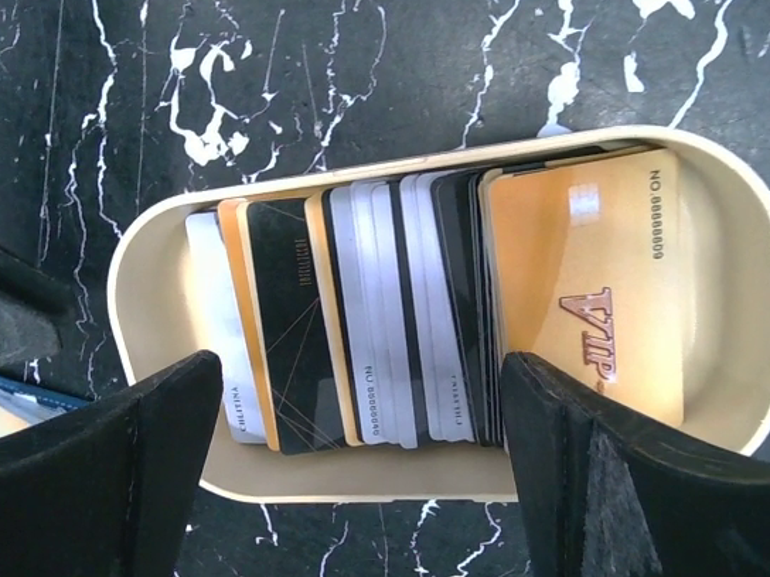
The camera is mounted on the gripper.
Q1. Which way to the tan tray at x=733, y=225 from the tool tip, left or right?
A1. right

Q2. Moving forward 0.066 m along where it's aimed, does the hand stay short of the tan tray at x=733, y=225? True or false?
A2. False.

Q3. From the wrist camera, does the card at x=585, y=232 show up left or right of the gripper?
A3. right

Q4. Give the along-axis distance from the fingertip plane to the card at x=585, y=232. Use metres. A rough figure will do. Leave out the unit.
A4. 0.02

